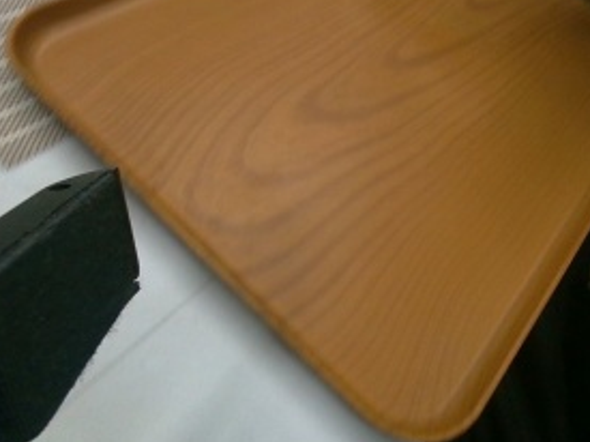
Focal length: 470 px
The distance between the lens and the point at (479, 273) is 21.6 cm.
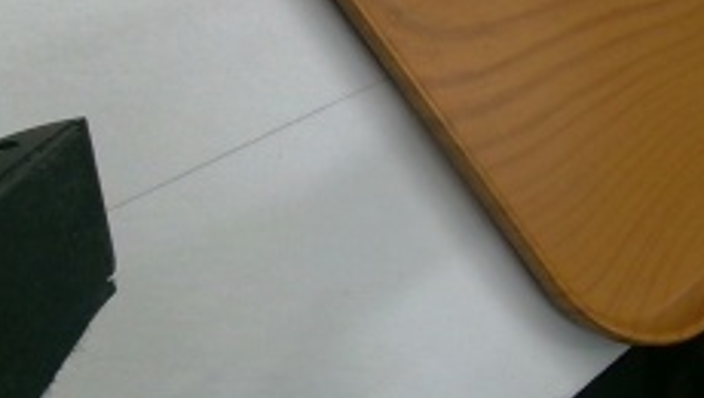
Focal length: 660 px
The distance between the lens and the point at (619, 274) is 19.4 cm.
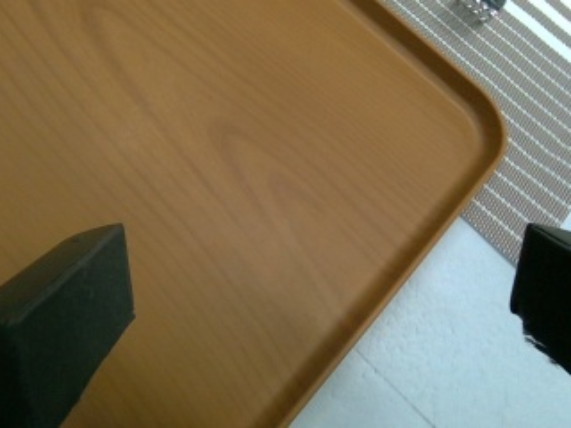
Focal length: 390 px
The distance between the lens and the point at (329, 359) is 15.1 cm.
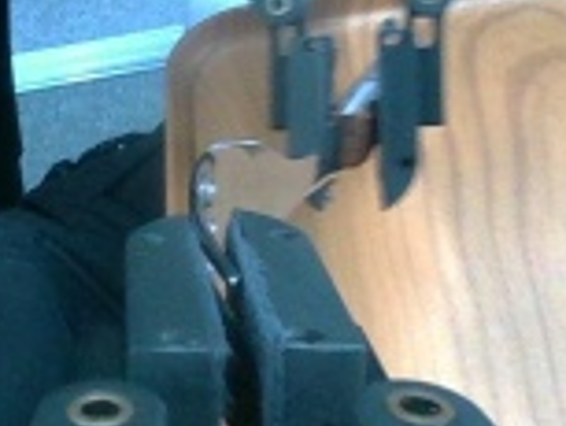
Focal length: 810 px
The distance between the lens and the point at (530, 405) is 23.1 cm.
